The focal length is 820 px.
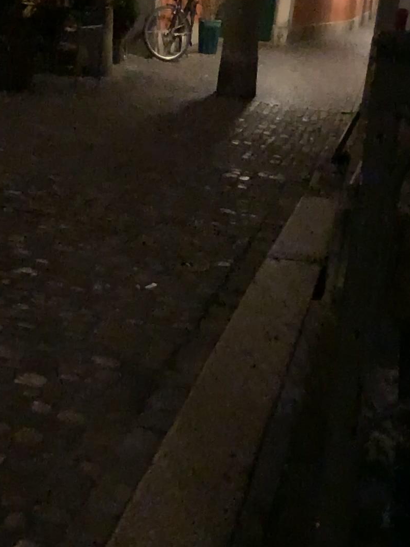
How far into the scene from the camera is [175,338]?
3.30m

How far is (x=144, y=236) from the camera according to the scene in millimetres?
4512

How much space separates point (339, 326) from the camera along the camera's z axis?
126cm

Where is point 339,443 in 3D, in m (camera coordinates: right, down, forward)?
(0.21, 0.27, 1.28)

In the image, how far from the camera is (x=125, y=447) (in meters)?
2.45

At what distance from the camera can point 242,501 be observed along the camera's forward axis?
213 centimetres

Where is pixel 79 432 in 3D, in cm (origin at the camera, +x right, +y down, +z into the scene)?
(-39, 48, 251)

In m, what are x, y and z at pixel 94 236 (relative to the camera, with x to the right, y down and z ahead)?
(-0.58, -0.19, 4.38)

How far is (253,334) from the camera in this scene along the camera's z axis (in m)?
3.22

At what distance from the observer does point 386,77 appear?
1.10 m

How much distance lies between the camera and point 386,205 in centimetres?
120

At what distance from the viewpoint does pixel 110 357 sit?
304cm
